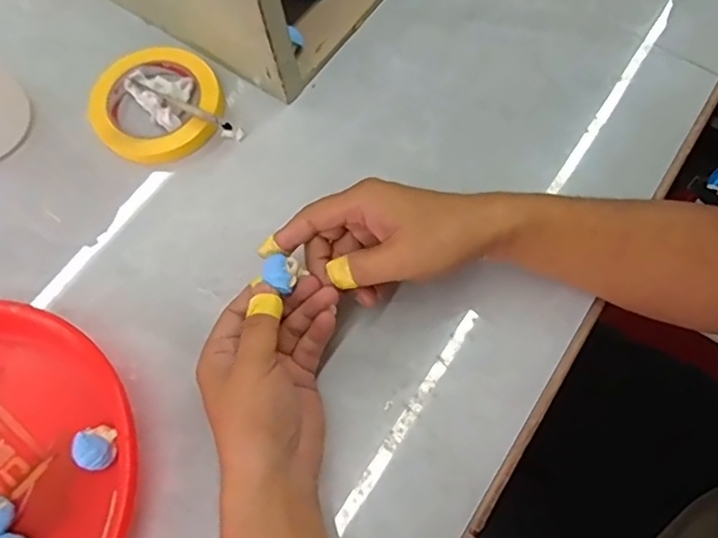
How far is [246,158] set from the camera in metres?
0.507

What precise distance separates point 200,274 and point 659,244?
35.2 centimetres

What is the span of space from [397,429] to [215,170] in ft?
0.858

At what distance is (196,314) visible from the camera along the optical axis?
0.475 metres

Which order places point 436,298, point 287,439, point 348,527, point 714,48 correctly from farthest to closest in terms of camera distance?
point 714,48
point 436,298
point 348,527
point 287,439

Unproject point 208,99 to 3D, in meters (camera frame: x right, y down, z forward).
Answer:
(-0.129, -0.147, 0.524)

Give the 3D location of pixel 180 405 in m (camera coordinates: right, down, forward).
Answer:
(-0.130, 0.100, 0.447)

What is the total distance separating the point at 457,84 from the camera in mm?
528

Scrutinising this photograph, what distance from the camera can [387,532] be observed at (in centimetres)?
41.3

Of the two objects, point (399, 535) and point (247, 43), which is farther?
point (247, 43)

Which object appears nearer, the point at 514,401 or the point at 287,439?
the point at 287,439

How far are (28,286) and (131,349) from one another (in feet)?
0.407

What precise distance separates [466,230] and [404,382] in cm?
13.1

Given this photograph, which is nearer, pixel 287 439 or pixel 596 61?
pixel 287 439

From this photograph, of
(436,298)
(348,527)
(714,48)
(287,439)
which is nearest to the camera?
(287,439)

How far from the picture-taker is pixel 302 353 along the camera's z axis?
41.8 centimetres

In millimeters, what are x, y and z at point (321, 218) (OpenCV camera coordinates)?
(-24, -34, 394)

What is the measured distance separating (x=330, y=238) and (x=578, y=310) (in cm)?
20.2

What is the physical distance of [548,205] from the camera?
0.391 meters

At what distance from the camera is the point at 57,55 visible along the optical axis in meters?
0.558

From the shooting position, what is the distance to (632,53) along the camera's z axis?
21.35 inches

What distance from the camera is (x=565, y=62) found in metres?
0.537

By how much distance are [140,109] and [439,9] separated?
29.2cm
